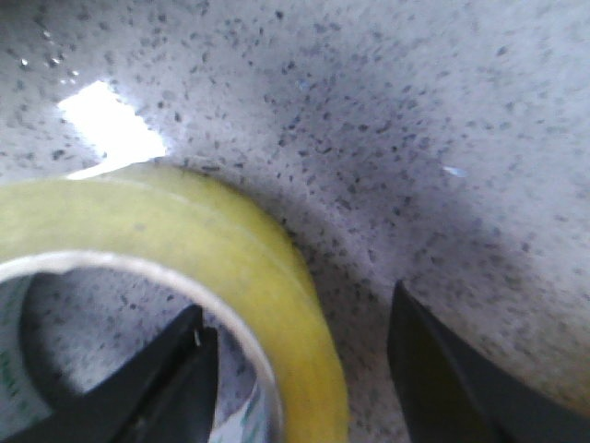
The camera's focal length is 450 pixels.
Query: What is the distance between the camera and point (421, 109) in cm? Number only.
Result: 13.9
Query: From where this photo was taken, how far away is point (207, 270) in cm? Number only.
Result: 9.3
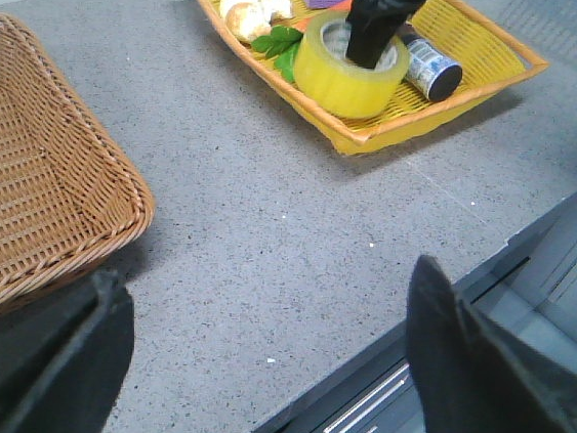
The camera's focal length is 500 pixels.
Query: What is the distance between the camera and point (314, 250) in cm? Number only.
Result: 42.4
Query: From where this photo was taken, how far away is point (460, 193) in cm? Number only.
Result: 48.7
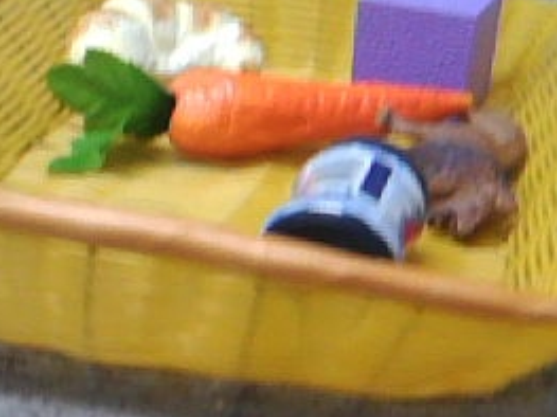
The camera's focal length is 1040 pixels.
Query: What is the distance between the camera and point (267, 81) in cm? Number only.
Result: 47.6
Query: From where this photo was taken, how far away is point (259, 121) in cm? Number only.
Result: 46.6
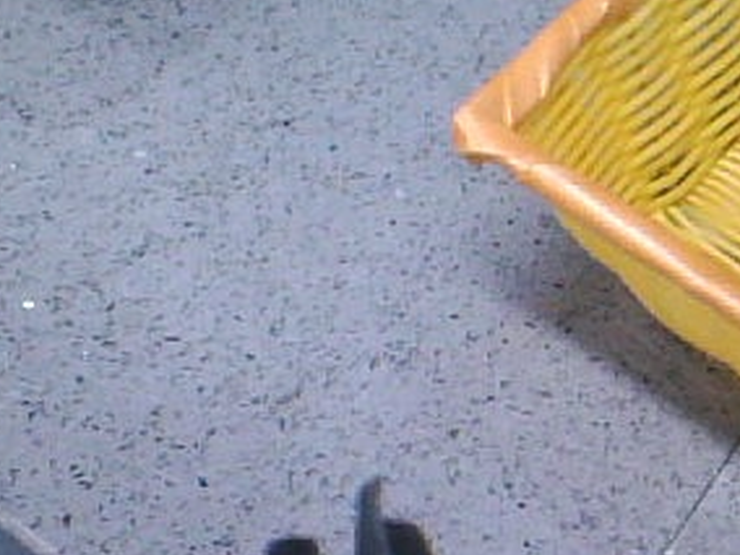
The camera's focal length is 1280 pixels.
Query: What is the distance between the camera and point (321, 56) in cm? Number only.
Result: 42.1
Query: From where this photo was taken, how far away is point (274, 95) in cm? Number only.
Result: 40.9
